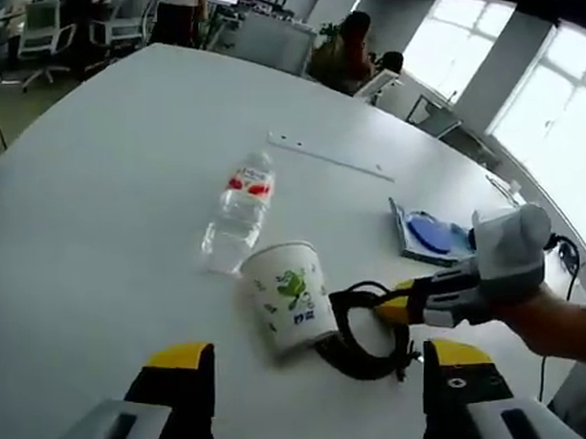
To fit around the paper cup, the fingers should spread 6.2 centimetres.
